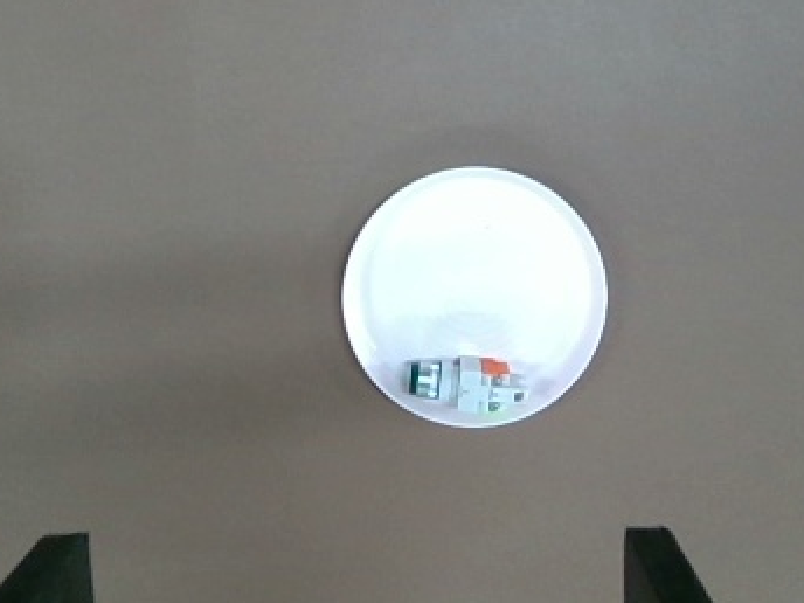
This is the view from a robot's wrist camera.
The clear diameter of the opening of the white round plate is 0.17 m.
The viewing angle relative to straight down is 12 degrees.
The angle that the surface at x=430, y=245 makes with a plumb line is 87 degrees.
